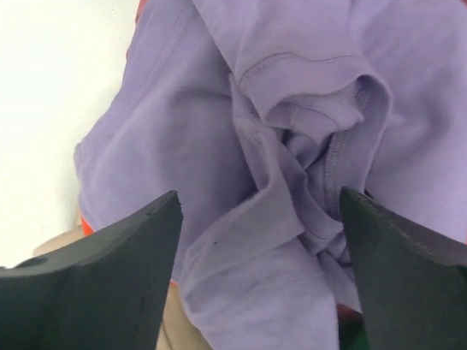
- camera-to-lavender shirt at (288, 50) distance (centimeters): 15
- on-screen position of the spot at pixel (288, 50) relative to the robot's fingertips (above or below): above
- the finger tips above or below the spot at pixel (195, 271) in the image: above
